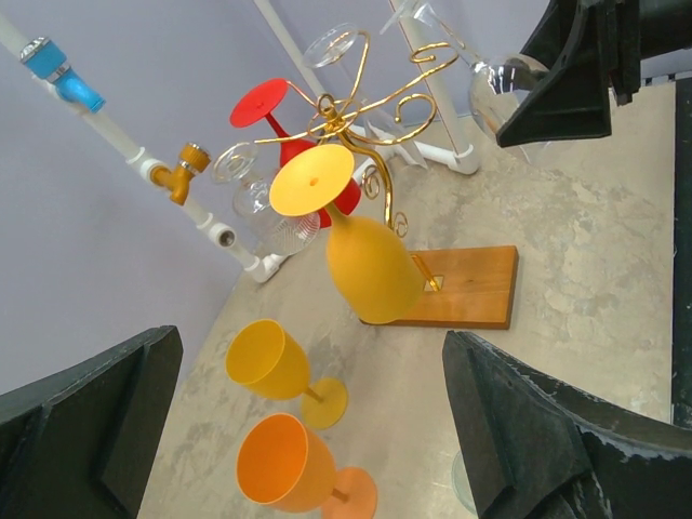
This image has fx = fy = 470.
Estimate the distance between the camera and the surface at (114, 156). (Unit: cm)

71.3 centimetres

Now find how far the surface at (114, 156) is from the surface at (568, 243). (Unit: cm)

67.7 centimetres

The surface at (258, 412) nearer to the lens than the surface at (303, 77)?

yep

